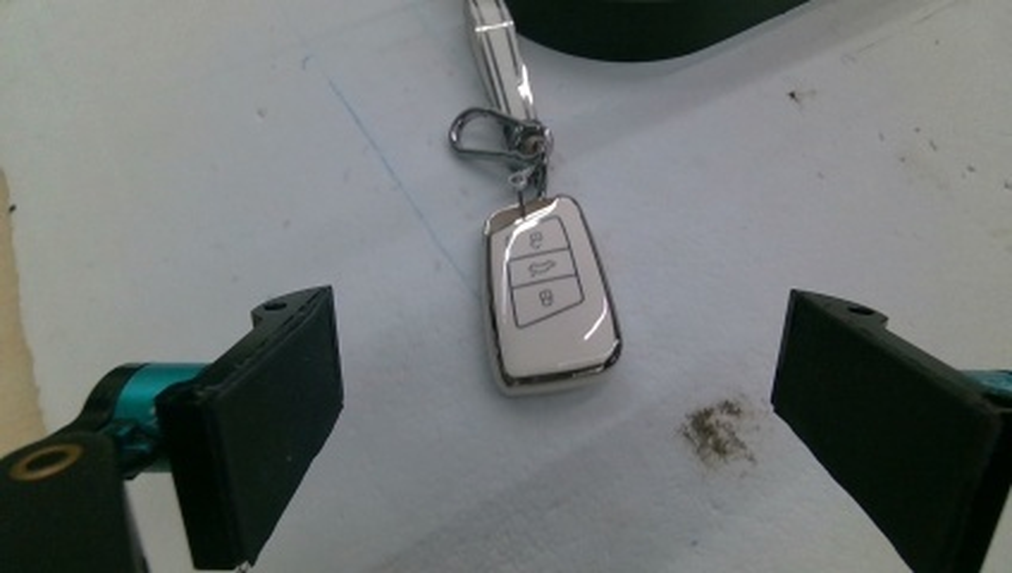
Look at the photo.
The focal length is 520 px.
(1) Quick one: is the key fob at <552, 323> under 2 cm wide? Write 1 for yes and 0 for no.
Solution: 0
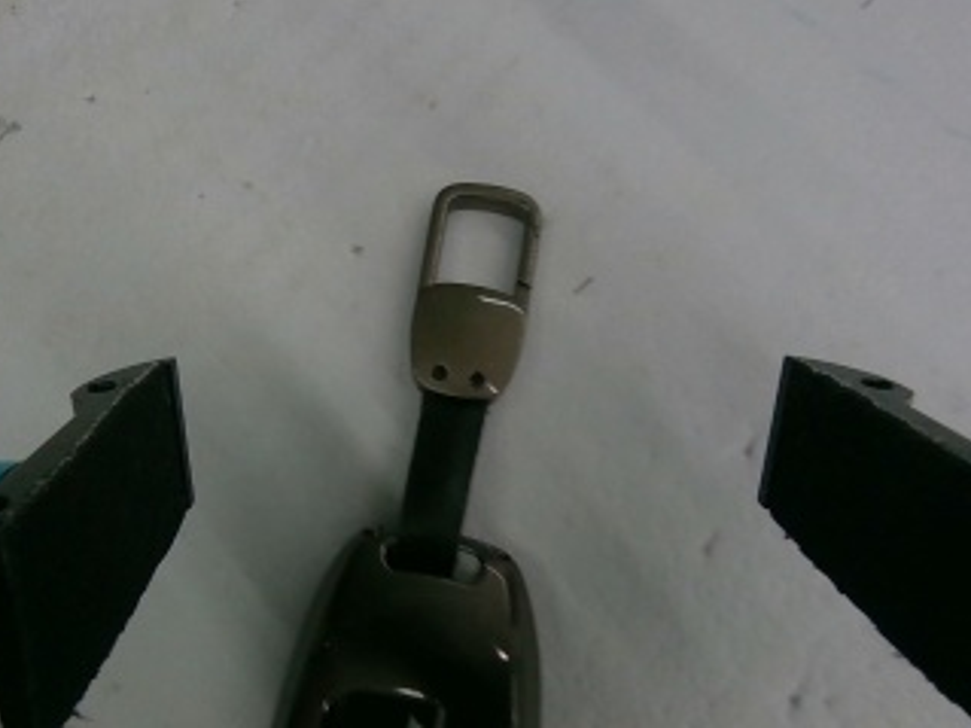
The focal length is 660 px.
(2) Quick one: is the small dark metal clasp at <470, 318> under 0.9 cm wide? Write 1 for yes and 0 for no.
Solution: 0
